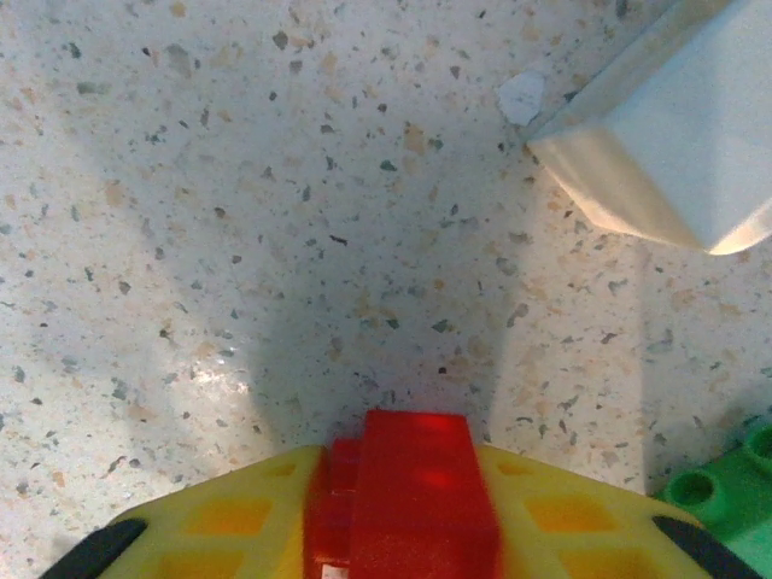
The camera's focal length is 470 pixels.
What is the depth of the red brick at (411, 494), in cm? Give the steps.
True size ~ 1.9 cm
Edge pixels: (356, 494), (489, 494)
Size in the image = 489 - 356 = 133 px
Depth = focal length * true size / size in the image = 470 * 1.9 / 133 = 6.7 cm
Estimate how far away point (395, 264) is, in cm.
8.4
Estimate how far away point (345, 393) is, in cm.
9.0
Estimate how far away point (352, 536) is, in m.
0.062
